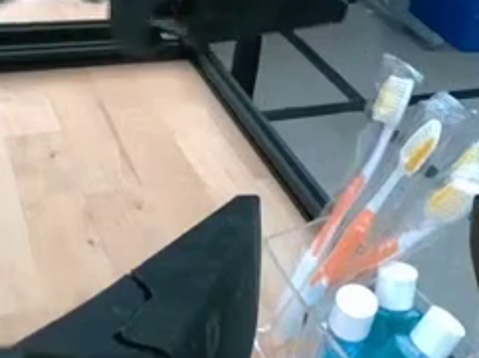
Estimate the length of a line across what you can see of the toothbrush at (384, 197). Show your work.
Real size ≈ 11.8 cm
Edges: (321, 290), (437, 120)
Size in the image = √((437 − 321)² + (290 − 120)²) = 206 px
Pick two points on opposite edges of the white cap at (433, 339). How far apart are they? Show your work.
Real size ≈ 2.5 cm
Edges: (422, 353), (452, 316)
Size in the image = √((452 − 422)² + (353 − 316)²) = 48 px
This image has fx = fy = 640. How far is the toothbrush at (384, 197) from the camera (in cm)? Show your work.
Depth = focal length × real size ÷ size in the image = 640 × 11.8 ÷ 206 = 36.7 cm
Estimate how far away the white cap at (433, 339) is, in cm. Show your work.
Depth = focal length × real size ÷ size in the image = 640 × 2.5 ÷ 48 = 33.3 cm
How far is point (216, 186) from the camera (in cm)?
54.3
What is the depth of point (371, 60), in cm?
284.3
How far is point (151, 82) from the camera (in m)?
0.67
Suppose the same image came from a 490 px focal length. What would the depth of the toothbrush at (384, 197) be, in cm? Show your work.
Depth = focal length × real size ÷ size in the image = 490 × 11.8 ÷ 206 = 28.1 cm
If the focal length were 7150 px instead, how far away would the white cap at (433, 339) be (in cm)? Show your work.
Depth = focal length × real size ÷ size in the image = 7150 × 2.5 ÷ 48 = 372.4 cm
